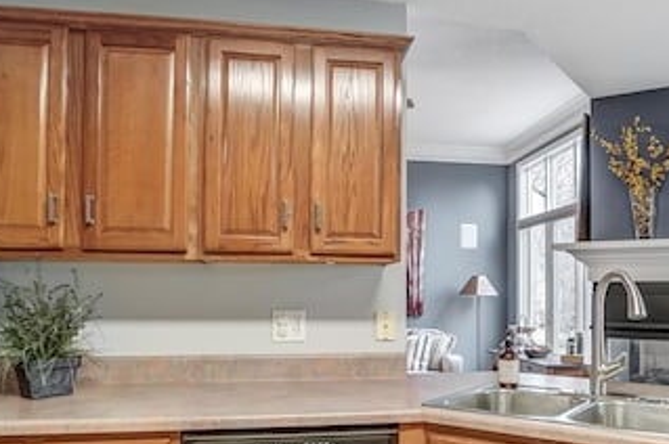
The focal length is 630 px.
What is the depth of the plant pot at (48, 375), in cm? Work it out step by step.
Endpoints: (15, 371), (81, 364)
Actual size: about 22.1 cm
Size in pixels = sqrt((81 - 15)^2 + (371 - 364)^2) = 66 px
Depth = focal length * actual size / size in pixels = 630 * 22.1 / 66 = 211.0 cm
